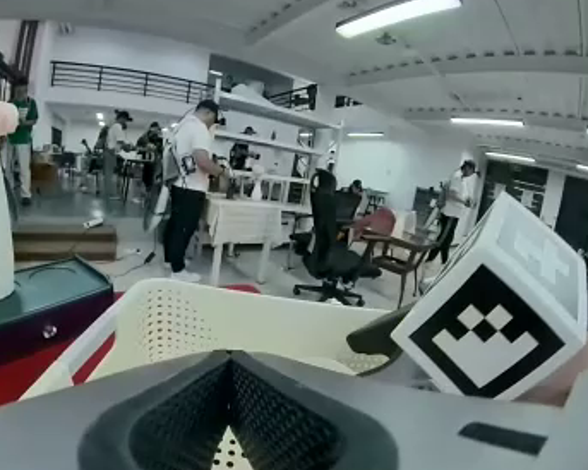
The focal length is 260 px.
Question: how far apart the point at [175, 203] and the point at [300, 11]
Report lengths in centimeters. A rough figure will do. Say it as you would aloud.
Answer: Two hundred twenty-seven centimetres.

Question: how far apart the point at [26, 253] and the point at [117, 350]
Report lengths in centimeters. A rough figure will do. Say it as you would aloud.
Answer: Two hundred seventy-seven centimetres.

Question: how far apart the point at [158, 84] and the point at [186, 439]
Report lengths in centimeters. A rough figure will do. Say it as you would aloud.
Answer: Six hundred fourteen centimetres.

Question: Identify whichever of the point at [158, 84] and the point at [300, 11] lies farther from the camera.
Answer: The point at [158, 84].

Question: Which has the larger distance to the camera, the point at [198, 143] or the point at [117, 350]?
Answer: The point at [198, 143].

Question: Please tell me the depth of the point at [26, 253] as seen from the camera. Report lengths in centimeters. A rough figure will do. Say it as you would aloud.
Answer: One hundred sixty-five centimetres.

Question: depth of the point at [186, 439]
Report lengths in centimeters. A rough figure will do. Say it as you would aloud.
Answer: Seven centimetres.

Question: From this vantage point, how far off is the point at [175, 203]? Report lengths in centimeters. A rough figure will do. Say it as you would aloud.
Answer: One hundred ninety centimetres.

